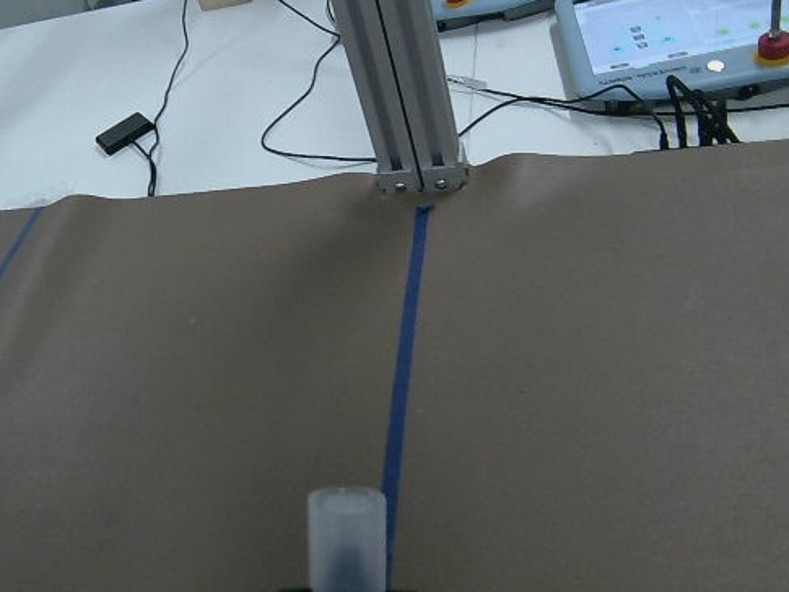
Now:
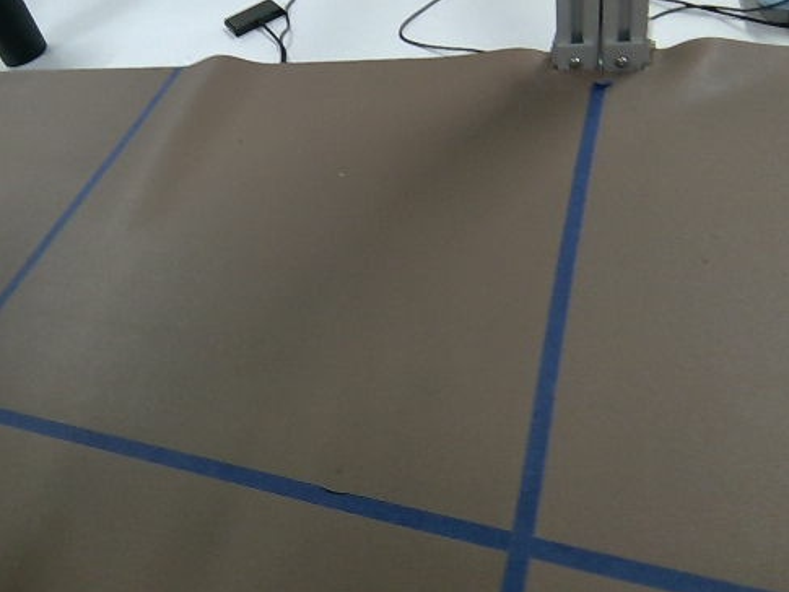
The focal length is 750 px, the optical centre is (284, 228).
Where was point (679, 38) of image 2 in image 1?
[512, 130]
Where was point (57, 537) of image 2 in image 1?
out of view
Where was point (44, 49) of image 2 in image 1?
out of view
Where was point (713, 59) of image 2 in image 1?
[520, 175]
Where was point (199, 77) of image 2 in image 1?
[57, 219]
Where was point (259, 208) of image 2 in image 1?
[114, 364]
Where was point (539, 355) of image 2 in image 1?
[372, 506]
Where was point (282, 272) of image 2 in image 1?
[135, 435]
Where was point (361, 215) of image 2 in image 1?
[210, 364]
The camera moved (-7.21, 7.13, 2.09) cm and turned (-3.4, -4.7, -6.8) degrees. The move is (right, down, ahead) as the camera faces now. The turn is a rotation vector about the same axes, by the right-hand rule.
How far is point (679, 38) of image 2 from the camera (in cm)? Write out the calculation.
Match in image 1: (512, 130)
Lens distortion: small
Corrected for the turn = (512, 130) rotated by (3.4, 4.7, 6.8) degrees = (597, 113)
Disparity in x = 597 - 679 = -82 px
Pixels from centre = 597 - 284 = 313 px
Depth = (focal length · move right - pixels from centre · move ahead) / disparity = (750 · (-7.21) - 313 · 2.09) / (-82) = (-5407.5 - 654.17) / (-82) = -6061.67 / (-82) = 73.9 cm
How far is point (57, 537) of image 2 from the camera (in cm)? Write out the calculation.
Match in image 1: out of view, so can't triangulate
Depth ≈ 41.6 cm
